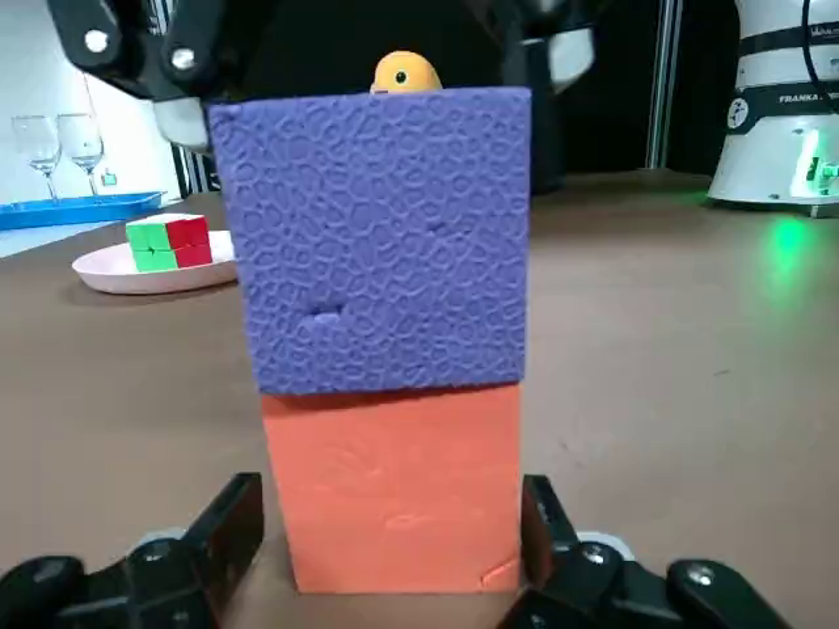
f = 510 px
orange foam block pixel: (392, 486)
